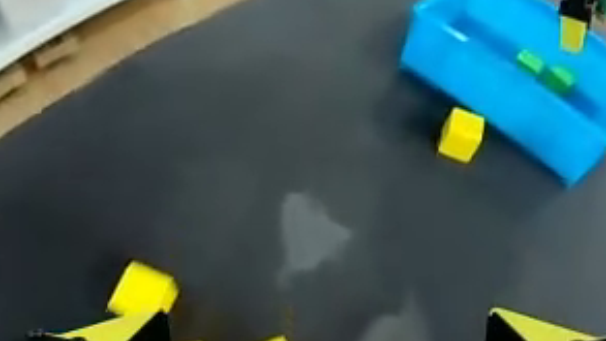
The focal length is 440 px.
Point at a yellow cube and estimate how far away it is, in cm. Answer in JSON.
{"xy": [464, 127], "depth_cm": 36.1}
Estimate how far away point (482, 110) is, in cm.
40.2
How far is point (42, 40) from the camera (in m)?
1.21
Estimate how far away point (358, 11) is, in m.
0.49
